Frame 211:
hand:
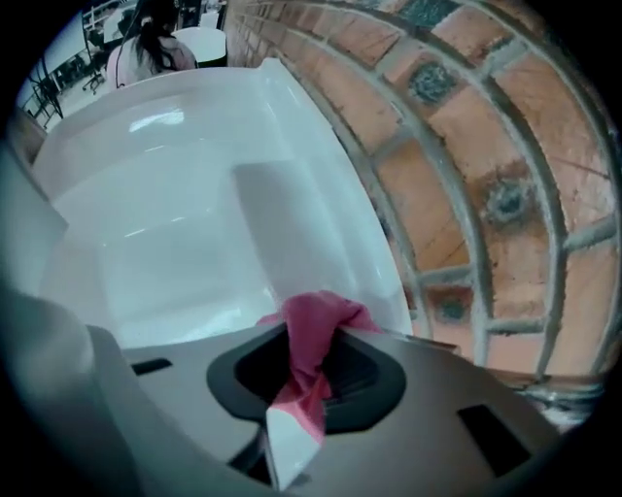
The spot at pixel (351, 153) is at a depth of 147 mm.
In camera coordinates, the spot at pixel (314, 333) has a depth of 88 mm.
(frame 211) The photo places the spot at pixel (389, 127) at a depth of 100 mm.
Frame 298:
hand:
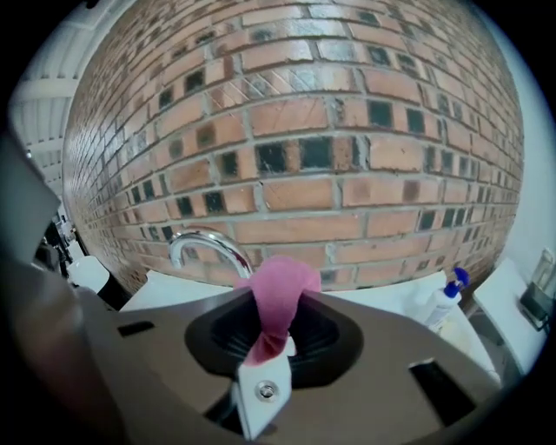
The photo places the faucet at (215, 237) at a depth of 157 mm.
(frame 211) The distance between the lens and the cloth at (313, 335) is 88 mm.
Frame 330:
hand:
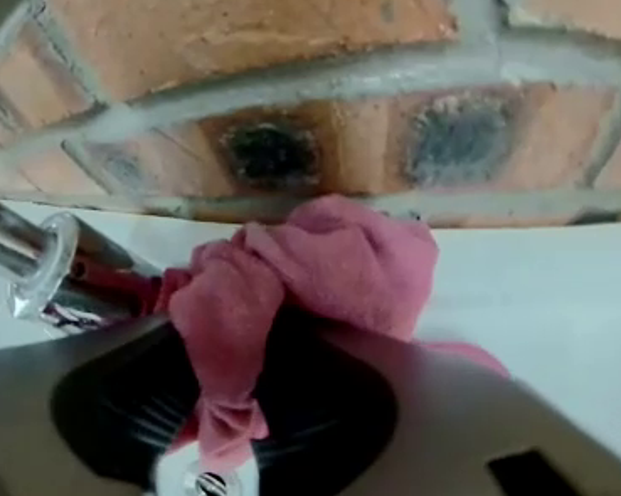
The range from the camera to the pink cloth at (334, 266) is 94 mm.
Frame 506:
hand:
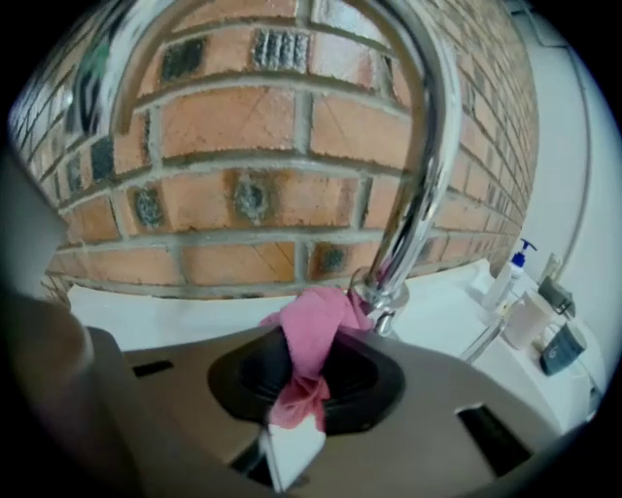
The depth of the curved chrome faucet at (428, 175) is 51 mm.
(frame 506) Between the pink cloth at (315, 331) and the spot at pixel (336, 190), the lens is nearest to the pink cloth at (315, 331).
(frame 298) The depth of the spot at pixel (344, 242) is 226 mm.
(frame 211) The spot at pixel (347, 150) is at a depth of 150 mm.
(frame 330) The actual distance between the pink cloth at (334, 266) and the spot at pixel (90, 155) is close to 126 mm.
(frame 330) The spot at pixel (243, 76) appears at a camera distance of 55 mm.
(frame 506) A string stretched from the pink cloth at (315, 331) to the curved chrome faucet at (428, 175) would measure 101 mm.
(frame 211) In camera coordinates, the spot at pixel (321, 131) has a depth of 156 mm.
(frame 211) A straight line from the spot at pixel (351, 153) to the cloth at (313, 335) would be 180 mm long.
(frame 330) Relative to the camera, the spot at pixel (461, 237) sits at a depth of 115 mm.
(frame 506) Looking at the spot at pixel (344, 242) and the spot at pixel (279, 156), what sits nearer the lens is the spot at pixel (279, 156).
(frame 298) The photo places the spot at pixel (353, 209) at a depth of 201 mm.
